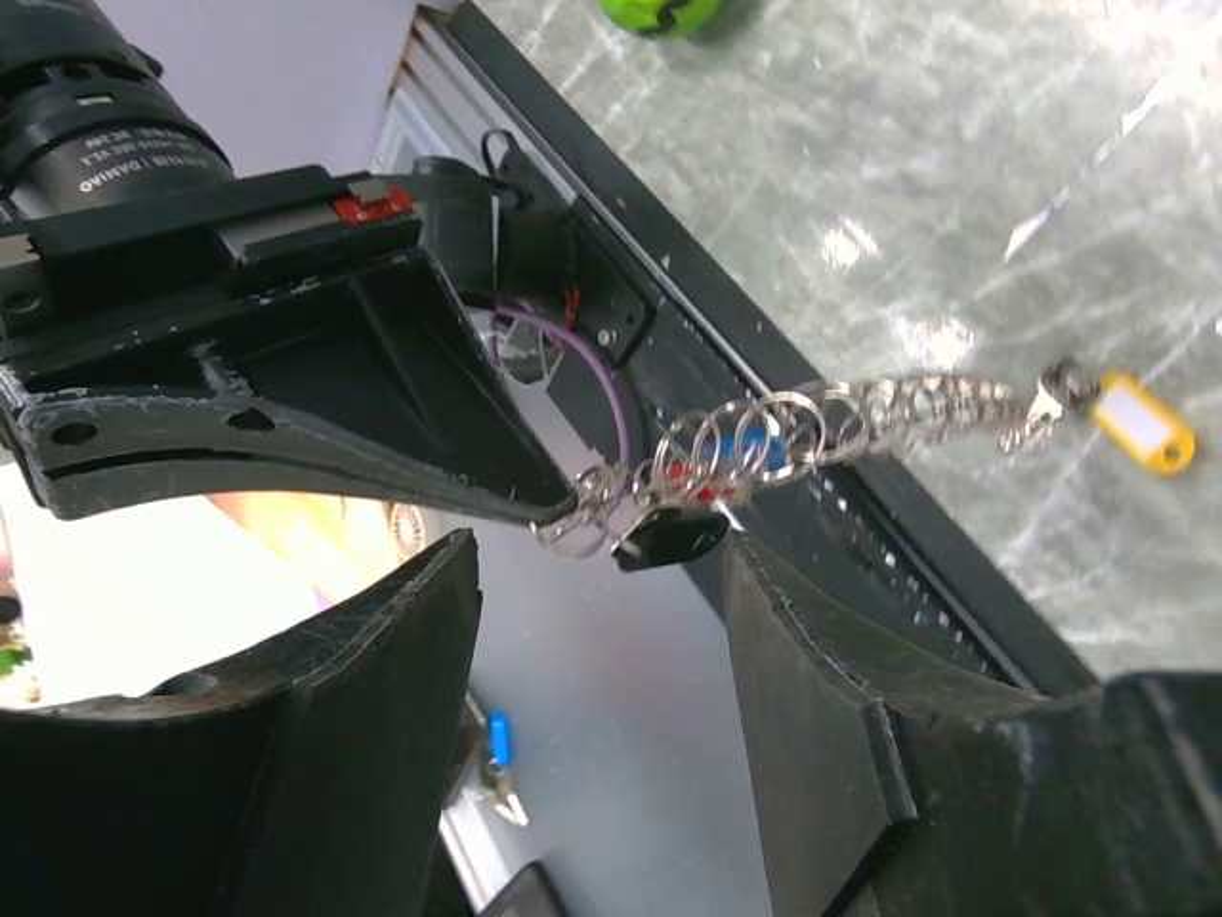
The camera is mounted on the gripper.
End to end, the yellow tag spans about 4.4 centimetres.
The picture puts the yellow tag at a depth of 30.3 centimetres.
